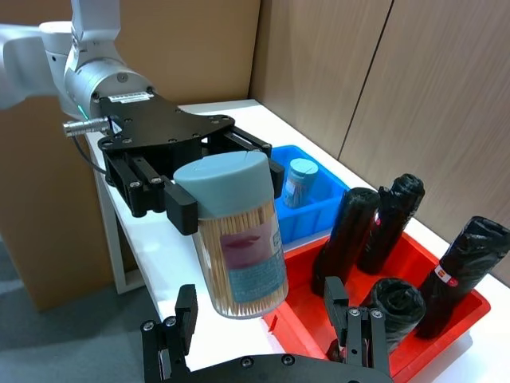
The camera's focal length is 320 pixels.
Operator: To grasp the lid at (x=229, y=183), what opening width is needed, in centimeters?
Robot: ~4.1 cm
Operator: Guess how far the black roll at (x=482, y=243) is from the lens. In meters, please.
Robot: ~0.329 m
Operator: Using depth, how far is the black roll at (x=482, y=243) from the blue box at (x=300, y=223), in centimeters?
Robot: ~22.9 cm
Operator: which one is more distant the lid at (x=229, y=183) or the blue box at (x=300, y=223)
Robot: the blue box
